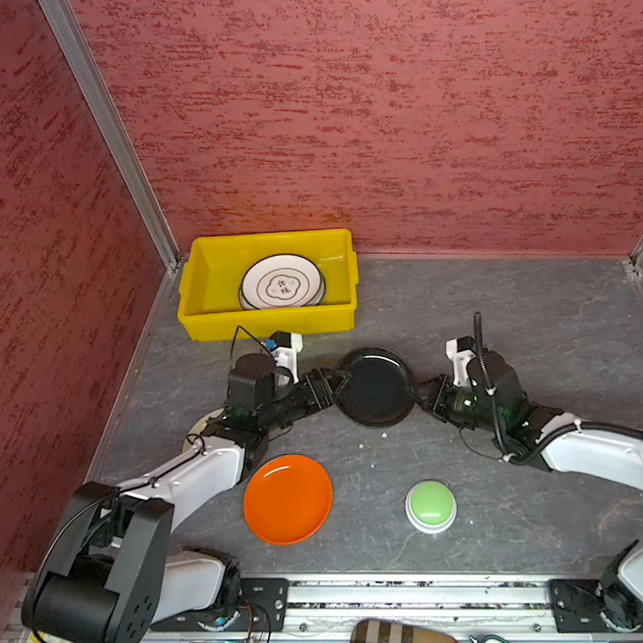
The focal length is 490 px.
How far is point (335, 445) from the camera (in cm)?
92.6
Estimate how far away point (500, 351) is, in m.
1.080
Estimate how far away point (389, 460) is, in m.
0.907
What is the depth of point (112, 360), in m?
1.020
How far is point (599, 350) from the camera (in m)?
1.082
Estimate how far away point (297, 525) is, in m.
0.817
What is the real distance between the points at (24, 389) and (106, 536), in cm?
42.2
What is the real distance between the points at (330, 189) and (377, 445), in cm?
57.5
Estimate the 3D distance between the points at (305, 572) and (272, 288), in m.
0.588
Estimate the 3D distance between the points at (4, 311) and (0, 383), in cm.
10.5
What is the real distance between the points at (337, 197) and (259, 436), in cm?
63.1
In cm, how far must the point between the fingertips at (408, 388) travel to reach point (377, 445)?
14.1
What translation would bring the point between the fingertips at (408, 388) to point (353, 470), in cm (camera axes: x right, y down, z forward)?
-9.9, 15.4, 2.2
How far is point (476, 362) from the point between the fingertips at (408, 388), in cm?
19.2
